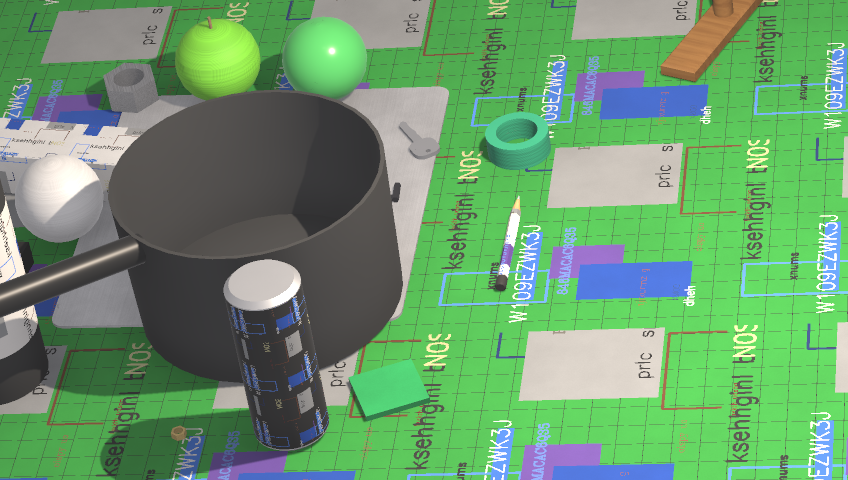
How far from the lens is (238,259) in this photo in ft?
7.71

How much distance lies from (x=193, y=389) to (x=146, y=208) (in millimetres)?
154

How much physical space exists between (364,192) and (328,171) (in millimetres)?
35

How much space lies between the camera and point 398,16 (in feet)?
9.09

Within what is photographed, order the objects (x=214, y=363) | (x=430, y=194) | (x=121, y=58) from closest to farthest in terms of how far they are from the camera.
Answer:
(x=214, y=363) < (x=430, y=194) < (x=121, y=58)

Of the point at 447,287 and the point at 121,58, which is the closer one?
the point at 447,287

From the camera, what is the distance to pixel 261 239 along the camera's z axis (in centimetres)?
254.7

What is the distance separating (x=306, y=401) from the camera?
233.6 cm

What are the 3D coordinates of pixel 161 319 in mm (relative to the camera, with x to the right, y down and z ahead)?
(-187, 57, 2422)

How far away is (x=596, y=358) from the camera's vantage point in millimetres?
2394

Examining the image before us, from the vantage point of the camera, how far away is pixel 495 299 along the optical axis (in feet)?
8.08

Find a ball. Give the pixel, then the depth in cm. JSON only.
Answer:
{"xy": [59, 198], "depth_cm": 254.0}

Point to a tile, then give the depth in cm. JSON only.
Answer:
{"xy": [389, 390], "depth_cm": 239.0}

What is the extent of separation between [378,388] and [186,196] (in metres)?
0.24

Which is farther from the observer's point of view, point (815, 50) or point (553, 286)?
point (815, 50)

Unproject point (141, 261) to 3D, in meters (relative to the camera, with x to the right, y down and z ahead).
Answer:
(-0.198, 0.015, 2.385)

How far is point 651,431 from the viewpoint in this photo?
2.33 meters

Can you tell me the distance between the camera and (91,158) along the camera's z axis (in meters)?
2.60

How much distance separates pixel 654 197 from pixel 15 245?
47.9 centimetres
